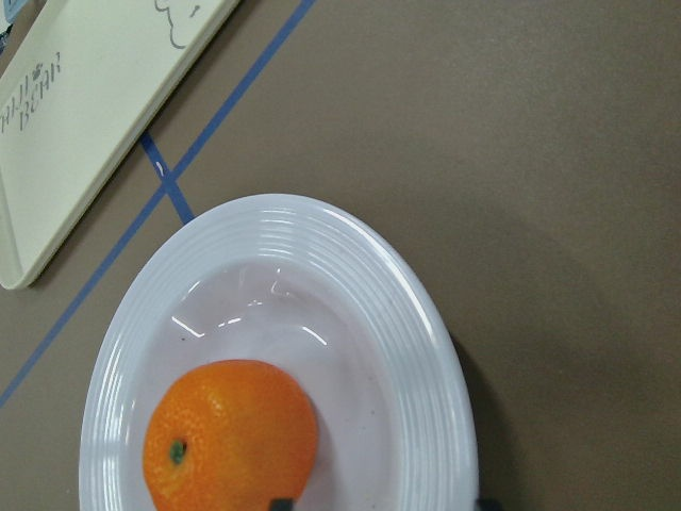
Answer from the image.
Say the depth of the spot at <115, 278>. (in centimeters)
34.7 centimeters
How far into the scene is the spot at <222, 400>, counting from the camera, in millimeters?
192 millimeters
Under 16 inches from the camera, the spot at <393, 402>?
Yes
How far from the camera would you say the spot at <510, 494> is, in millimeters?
178 millimeters
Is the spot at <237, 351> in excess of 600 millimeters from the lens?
No
